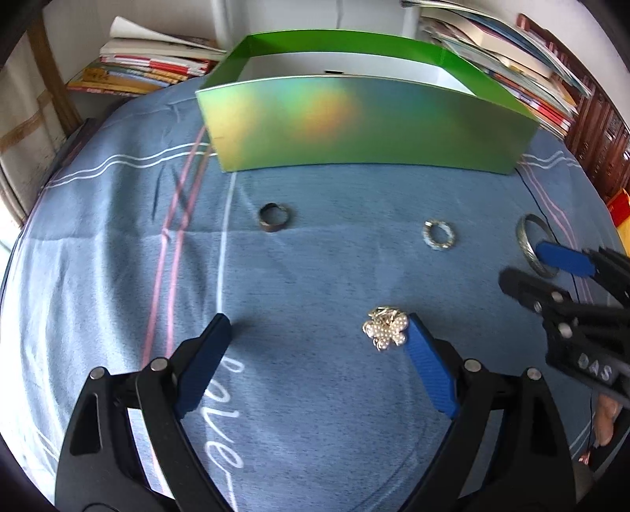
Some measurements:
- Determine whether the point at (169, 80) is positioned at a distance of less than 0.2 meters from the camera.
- no
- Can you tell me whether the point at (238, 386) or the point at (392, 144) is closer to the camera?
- the point at (238, 386)
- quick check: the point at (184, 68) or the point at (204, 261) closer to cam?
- the point at (204, 261)
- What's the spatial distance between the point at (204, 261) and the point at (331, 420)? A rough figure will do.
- 0.11 meters
